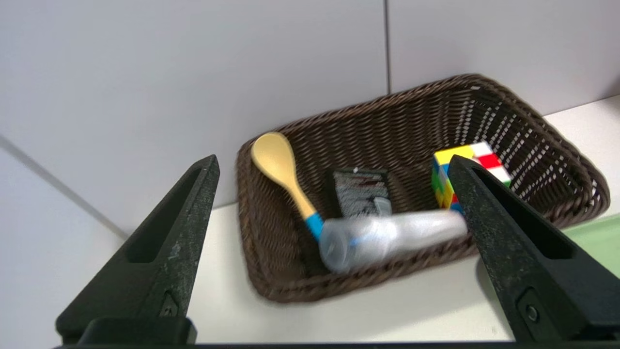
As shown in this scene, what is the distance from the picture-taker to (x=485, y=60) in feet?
1.134

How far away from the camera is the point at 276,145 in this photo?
1.134ft

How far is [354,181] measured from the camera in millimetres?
374

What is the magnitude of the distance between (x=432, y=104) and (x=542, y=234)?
1.003ft

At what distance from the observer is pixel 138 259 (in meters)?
0.075

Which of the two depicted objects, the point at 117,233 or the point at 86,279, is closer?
the point at 86,279

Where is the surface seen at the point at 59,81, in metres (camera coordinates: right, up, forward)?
(-0.224, 0.082, 0.280)

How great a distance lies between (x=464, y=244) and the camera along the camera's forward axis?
0.233 m

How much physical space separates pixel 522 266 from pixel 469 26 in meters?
0.311

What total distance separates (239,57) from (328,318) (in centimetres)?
27.0

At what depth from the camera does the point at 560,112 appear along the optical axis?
42.1 centimetres

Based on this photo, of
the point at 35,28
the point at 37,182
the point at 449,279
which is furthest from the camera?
the point at 37,182

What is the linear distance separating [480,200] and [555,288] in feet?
0.118

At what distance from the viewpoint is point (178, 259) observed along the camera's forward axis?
7.9 centimetres

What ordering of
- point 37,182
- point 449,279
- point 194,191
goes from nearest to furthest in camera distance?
point 194,191 → point 449,279 → point 37,182

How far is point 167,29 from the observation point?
0.872 ft

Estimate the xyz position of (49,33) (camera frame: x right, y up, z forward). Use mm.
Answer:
(-209, 113, 252)

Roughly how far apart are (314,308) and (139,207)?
26.8 centimetres

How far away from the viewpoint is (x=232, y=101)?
32.7cm

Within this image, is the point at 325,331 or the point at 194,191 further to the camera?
the point at 325,331

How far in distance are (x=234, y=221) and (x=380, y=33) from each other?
0.290 m

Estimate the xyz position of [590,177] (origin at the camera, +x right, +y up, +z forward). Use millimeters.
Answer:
(225, -4, 245)

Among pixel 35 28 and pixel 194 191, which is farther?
pixel 35 28
